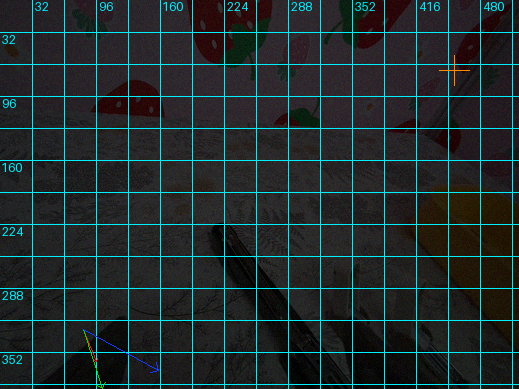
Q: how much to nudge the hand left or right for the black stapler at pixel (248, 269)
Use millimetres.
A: right: 13 mm
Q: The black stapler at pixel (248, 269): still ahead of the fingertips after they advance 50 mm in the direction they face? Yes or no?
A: yes
